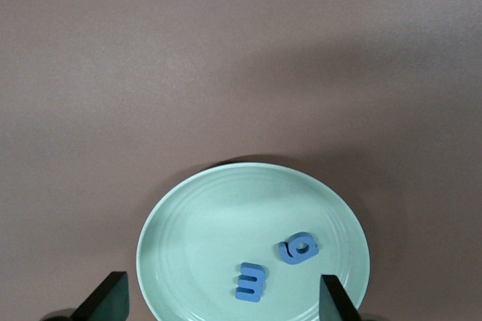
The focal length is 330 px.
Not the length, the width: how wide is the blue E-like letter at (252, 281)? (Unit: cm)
about 2.5 centimeters
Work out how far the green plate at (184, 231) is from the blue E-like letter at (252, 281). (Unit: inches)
about 3.0 inches
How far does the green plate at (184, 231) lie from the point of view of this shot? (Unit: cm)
about 29.4 centimeters
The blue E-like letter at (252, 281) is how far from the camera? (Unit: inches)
about 11.8 inches
